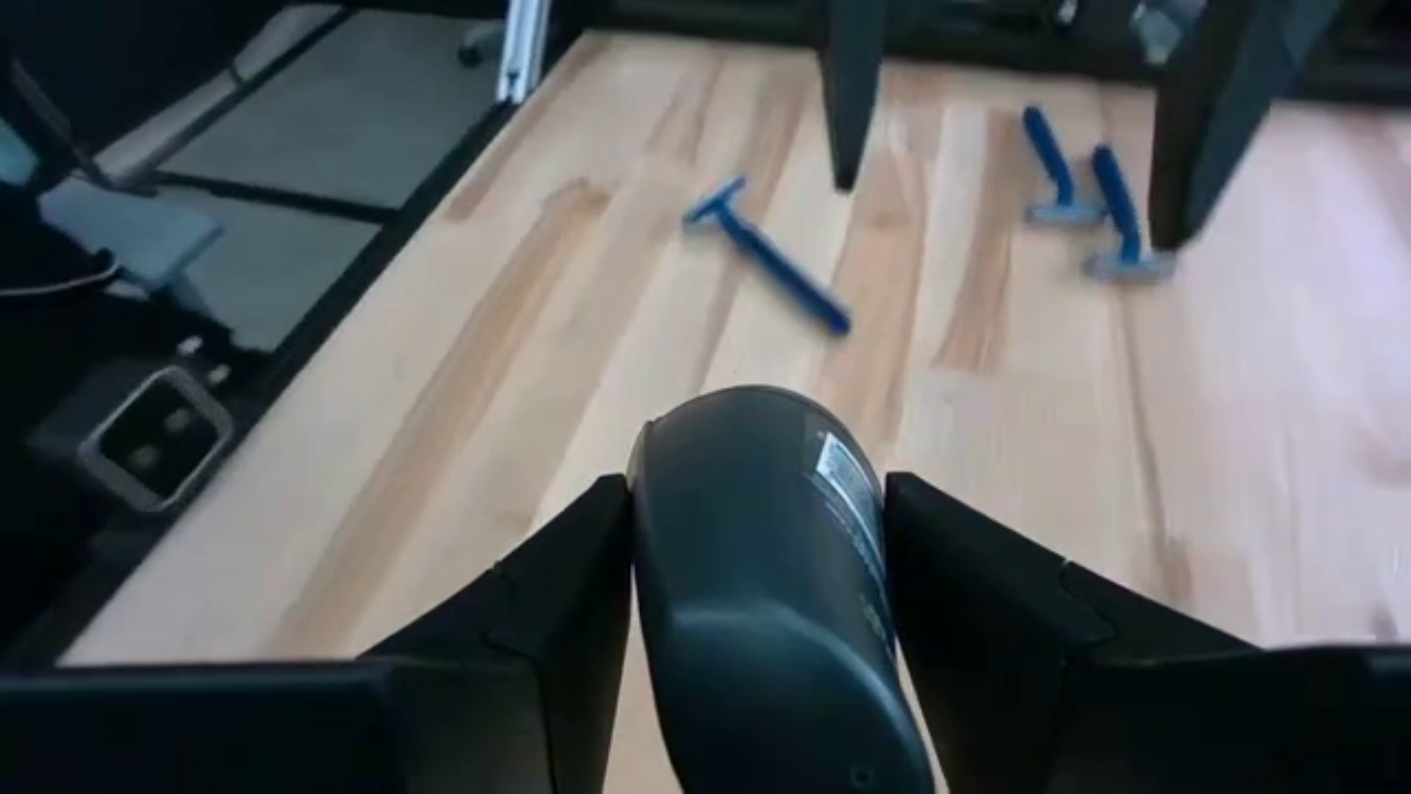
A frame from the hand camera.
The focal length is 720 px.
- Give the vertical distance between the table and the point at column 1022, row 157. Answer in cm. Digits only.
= 0.0
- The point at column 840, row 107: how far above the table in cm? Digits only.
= 17.4
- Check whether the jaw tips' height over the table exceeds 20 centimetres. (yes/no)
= no
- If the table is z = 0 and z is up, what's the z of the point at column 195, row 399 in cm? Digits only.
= 3.4
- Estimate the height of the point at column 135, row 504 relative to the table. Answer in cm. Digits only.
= 2.1
